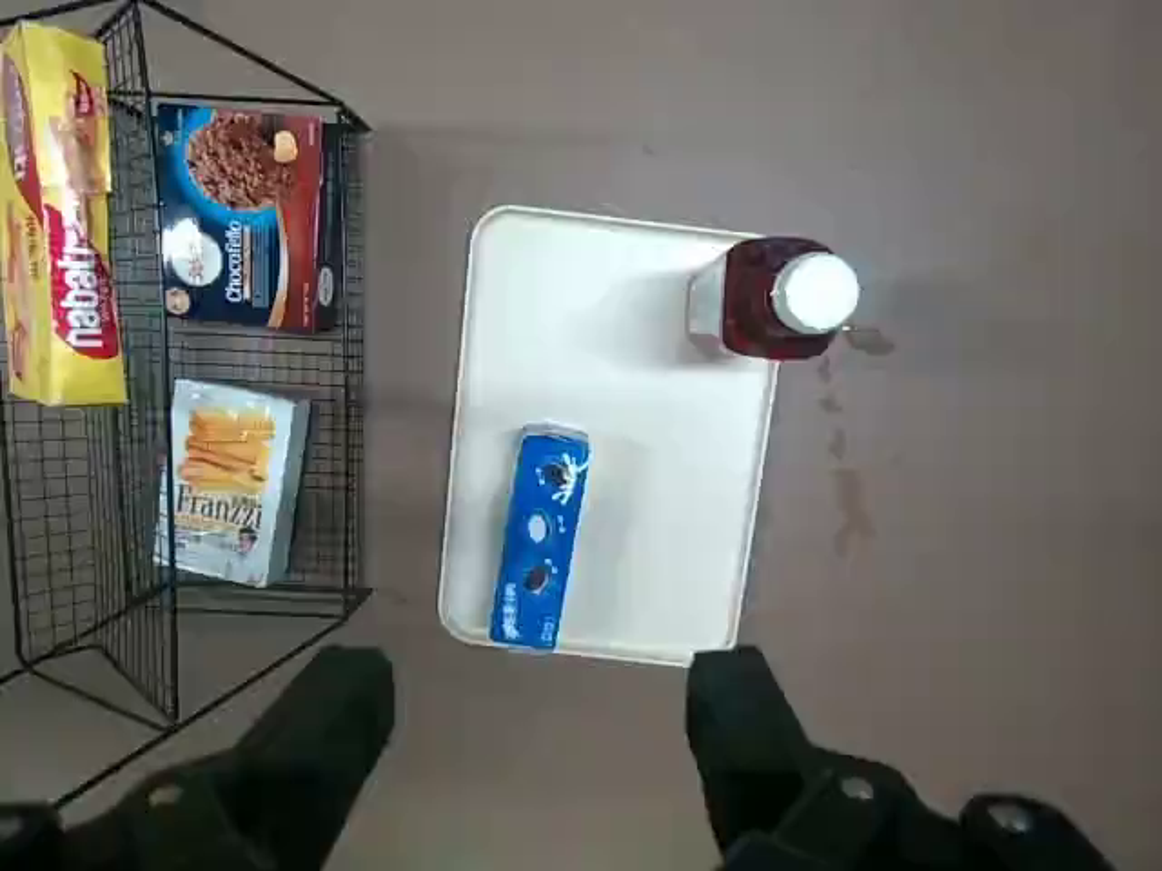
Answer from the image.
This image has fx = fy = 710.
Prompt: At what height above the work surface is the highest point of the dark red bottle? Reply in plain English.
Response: Its top is 24.9 centimetres up.

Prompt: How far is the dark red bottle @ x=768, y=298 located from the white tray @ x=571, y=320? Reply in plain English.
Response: The distance is about 24.7 centimetres.

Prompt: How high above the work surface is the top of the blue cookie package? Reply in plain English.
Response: Its top is 6.6 centimetres up.

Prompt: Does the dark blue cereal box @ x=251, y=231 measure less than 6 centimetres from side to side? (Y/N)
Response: N.

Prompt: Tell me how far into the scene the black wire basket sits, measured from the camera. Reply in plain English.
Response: Around 63.2 centimetres.

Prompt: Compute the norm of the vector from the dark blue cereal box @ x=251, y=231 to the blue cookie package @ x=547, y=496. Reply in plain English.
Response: Around 30.1 centimetres.

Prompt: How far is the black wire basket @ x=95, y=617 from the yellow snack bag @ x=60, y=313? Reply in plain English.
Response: 38.0 centimetres

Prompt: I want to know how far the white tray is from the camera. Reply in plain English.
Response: It's about 59.3 centimetres away.

